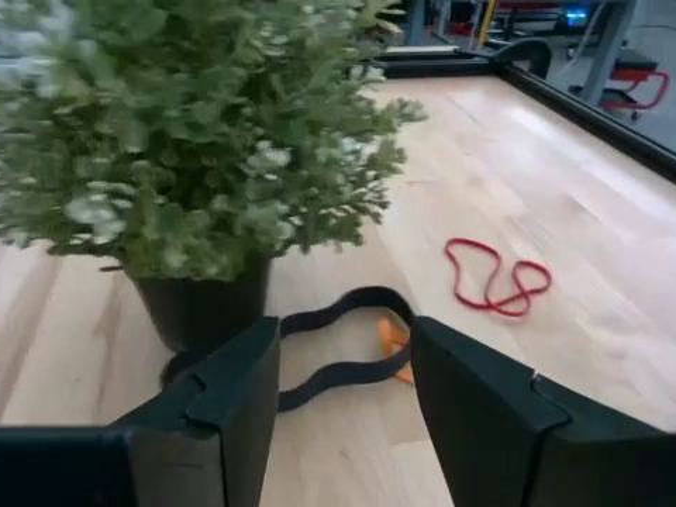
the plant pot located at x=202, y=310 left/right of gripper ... left
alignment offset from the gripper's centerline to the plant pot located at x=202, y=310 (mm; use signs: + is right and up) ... [-60, -51]
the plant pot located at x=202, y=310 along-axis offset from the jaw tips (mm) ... 110
